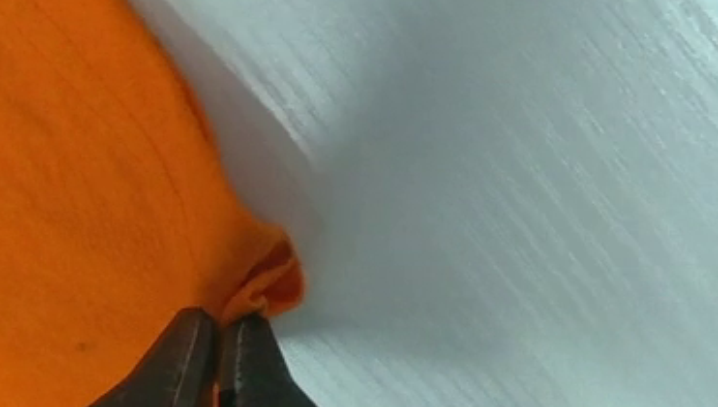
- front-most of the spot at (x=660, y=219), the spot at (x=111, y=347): The spot at (x=660, y=219).
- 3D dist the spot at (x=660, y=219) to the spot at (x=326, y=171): 50 mm.
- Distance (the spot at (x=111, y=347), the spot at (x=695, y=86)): 112 mm.
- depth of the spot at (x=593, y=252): 132 mm.
